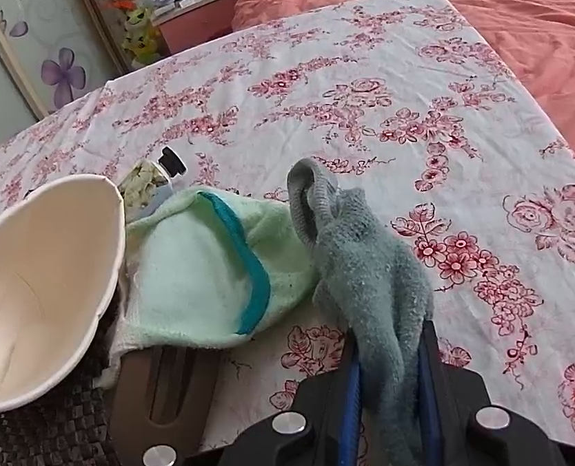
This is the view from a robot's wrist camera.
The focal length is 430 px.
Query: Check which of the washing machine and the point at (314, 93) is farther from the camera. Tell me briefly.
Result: I can't spot any washing machine.
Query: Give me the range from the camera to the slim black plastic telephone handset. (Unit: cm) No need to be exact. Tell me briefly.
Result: I don't see a slim black plastic telephone handset.
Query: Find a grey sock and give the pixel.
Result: (380, 297)
